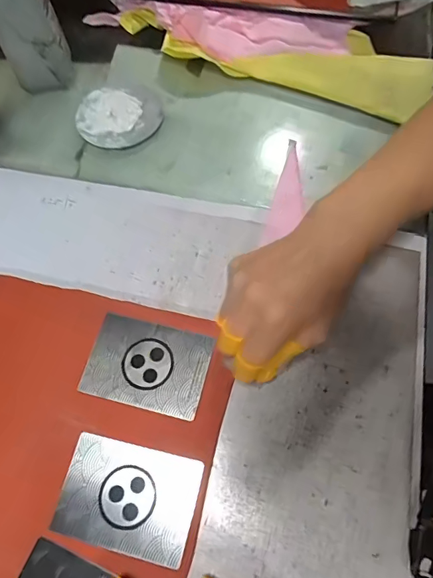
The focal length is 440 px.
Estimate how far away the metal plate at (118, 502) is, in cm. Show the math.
Edges: (64, 479), (193, 517)
Real size ≈ 8.7 cm
Apparent size = √((193 − 64)² + (517 − 479)²) = 134 px
Distance = focal length × real size ÷ apparent size = 440 × 8.7 ÷ 134 = 28.6 cm
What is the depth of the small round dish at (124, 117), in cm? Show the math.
Edges: (74, 117), (163, 117)
Real size ≈ 8.9 cm
Apparent size = 163 − 74 = 89 px
Distance = focal length × real size ÷ apparent size = 440 × 8.9 ÷ 89 = 44.0 cm
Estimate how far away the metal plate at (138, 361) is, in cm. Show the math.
Edges: (91, 350), (205, 380)
Real size ≈ 8.6 cm
Apparent size = √((205 − 91)² + (380 − 350)²) = 118 px
Distance = focal length × real size ÷ apparent size = 440 × 8.6 ÷ 118 = 32.1 cm
